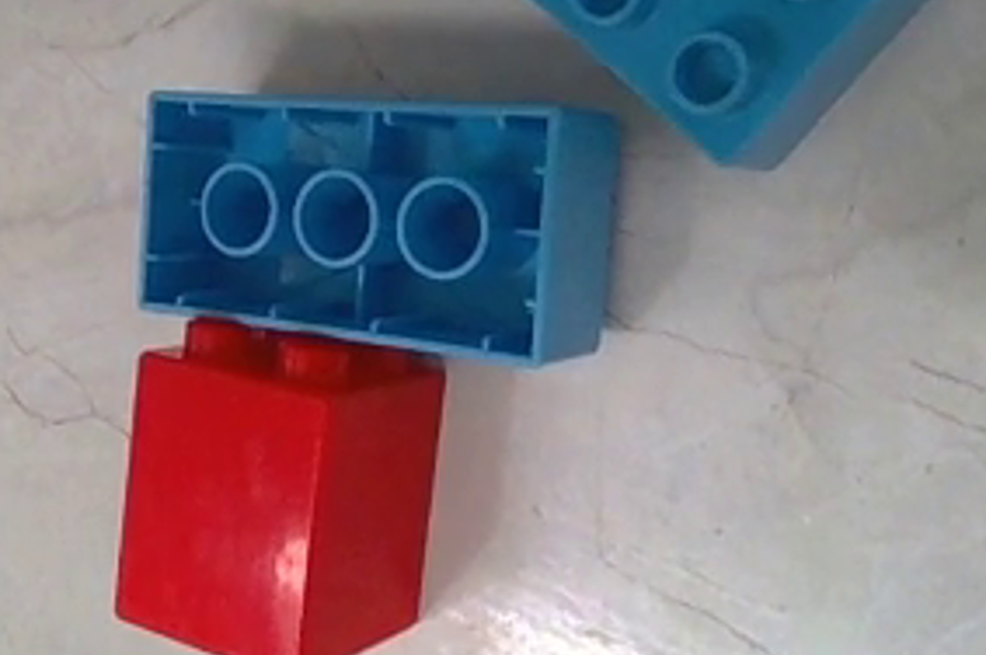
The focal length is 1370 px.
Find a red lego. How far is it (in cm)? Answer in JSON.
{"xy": [276, 506], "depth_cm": 17.6}
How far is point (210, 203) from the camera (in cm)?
19.3
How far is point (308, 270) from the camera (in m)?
0.189
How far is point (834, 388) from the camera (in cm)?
16.9
